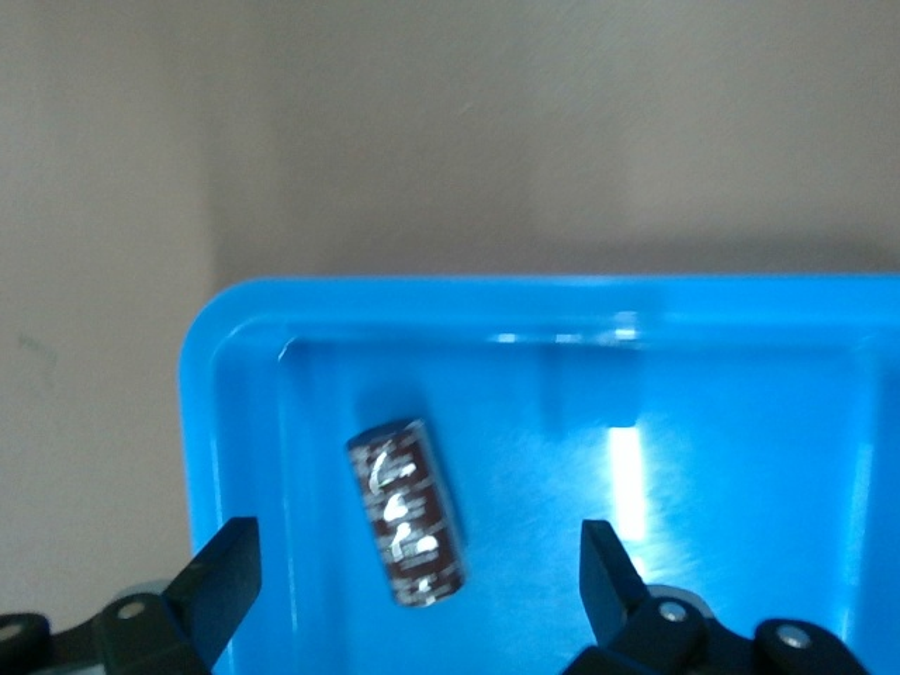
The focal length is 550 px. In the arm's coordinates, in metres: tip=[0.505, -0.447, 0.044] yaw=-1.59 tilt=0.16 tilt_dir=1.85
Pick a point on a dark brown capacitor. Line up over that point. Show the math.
Dark brown capacitor: pixel (407, 509)
Where the gripper would land: (440, 501)
Offset right in the image ≈ -0.011 m
Offset up in the image ≈ -0.001 m
Image right, in the arm's axes = (cos(yaw), sin(yaw)) = (cos(-1.59), sin(-1.59)) = (-0.019, -1.000)
Image up, in the arm's axes = (-sin(yaw), cos(yaw)) = (1.000, -0.019)
Move = offset right × image right + offset up × image up = -0.011 × (-0.019, -1.000) + (-0.001) × (1.000, -0.019) = (-0.001, 0.011) m
New position = tip + move = (0.505, -0.447) + (-0.001, 0.011) = (0.504, -0.436) m
Distance to move = √((-0.001)² + 0.011²) = 0.011 m
Lined up before the move (within 0.02 m)? 0.011 < 0.02, so yes
